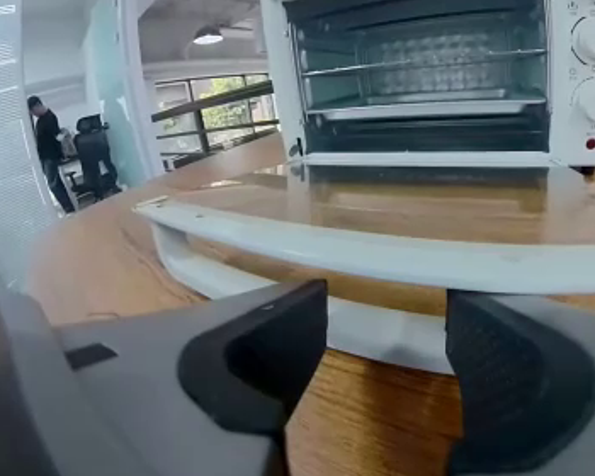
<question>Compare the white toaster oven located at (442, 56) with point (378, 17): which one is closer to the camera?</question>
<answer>Point (378, 17).</answer>
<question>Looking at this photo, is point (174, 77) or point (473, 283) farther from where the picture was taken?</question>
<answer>Point (174, 77).</answer>
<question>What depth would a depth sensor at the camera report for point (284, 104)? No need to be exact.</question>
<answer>Approximately 322 mm.</answer>
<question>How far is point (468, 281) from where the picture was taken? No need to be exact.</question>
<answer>Approximately 82 mm.</answer>
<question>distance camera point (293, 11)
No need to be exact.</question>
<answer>Approximately 253 mm.</answer>
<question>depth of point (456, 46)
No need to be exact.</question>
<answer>Approximately 300 mm.</answer>
